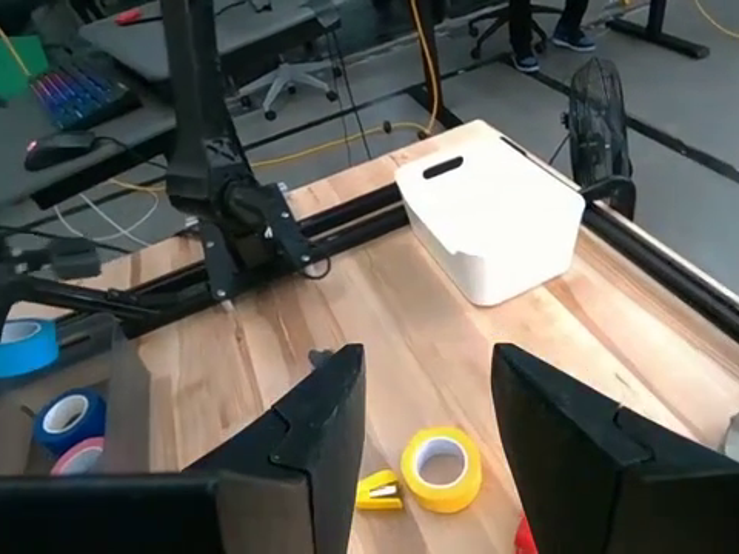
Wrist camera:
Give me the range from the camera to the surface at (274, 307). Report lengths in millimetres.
578mm or so.
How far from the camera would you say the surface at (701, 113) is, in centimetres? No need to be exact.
Close to 213cm.
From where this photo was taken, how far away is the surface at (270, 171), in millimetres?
It's about 2539mm away.
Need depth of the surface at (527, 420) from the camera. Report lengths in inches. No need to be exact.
Depth: 3in.
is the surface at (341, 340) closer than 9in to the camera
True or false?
False
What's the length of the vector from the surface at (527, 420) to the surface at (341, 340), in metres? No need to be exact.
Approximately 0.44m.
